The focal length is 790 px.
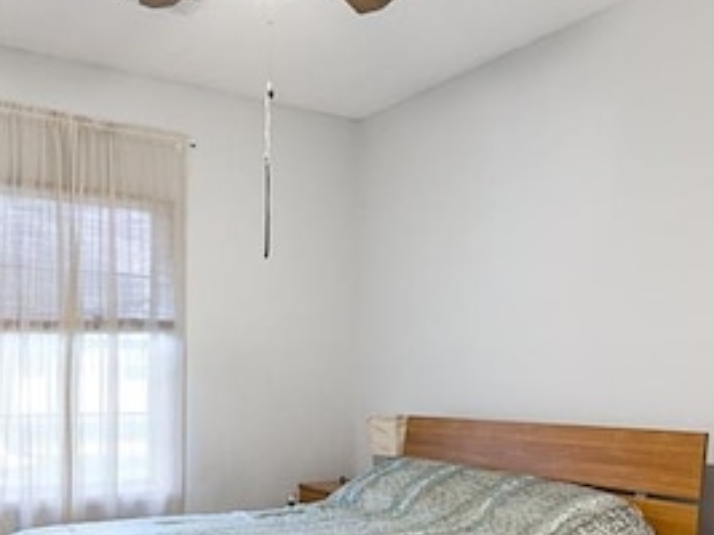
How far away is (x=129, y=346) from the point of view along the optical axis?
3.96m

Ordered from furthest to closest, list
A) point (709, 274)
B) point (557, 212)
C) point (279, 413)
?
point (279, 413) → point (557, 212) → point (709, 274)

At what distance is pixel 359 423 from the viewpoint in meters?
4.84

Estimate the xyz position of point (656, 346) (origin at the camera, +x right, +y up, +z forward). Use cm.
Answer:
(117, -33, 332)

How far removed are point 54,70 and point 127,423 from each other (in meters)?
1.80

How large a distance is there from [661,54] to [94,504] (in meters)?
3.22

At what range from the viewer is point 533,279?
3839mm

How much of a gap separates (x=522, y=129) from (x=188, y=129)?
1.72 meters

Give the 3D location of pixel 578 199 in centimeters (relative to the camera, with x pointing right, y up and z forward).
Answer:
(95, 28, 368)

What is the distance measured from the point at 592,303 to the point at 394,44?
1518 millimetres

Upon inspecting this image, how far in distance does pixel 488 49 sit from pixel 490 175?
1.93 ft

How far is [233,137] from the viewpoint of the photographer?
4.49 m

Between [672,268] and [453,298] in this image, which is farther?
[453,298]

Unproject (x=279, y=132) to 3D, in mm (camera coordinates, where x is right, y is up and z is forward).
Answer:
(-477, 774, 4743)

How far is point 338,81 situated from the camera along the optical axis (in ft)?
14.5

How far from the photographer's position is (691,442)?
293 centimetres

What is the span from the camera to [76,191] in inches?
152

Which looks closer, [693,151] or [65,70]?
[693,151]

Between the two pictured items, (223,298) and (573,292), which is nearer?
(573,292)

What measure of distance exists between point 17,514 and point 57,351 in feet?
2.64

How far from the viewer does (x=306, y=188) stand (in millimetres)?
4827

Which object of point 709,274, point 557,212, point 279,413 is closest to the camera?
point 709,274

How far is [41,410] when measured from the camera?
3.61 m
